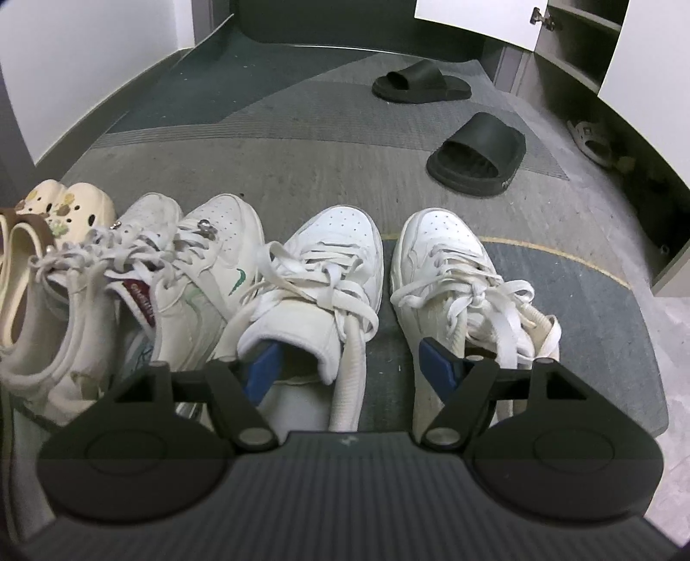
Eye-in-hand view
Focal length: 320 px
**Question:** Straight-line distance, pixel <544, 194> to pixel <392, 426> in cm?
**Answer:** 46.0

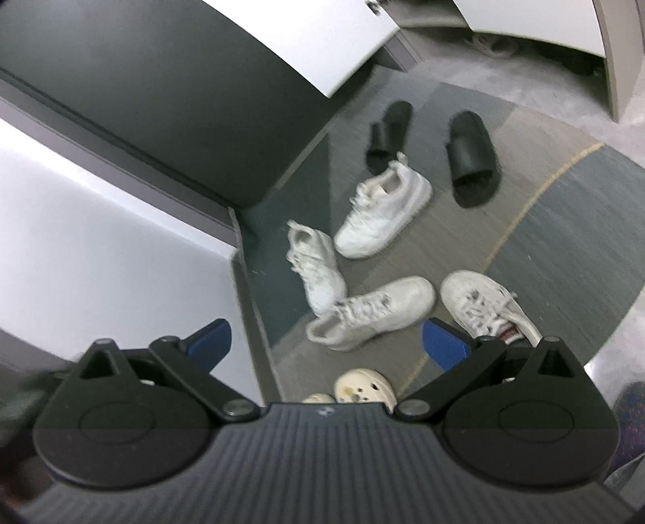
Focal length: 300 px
**Question:** Straight-line distance, pixel <511, 81> to pixel <239, 124> in cm?
**Answer:** 96.2

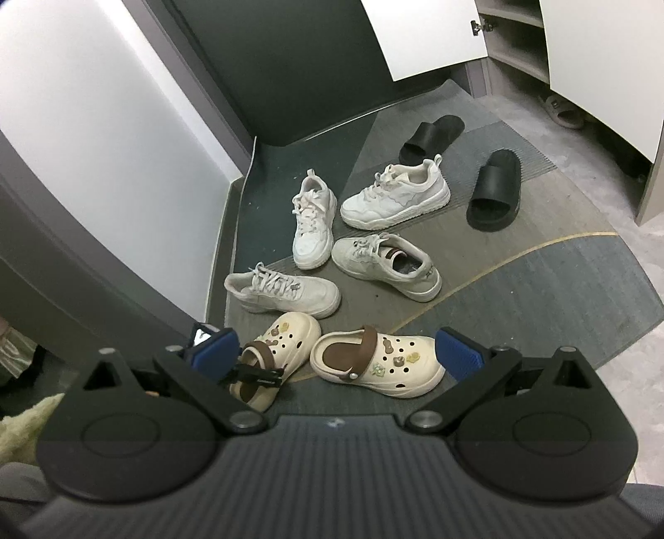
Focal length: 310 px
**Question:** Straight-line distance, pixel <194, 40> to pixel <287, 72> in cm?
**Answer:** 40.7

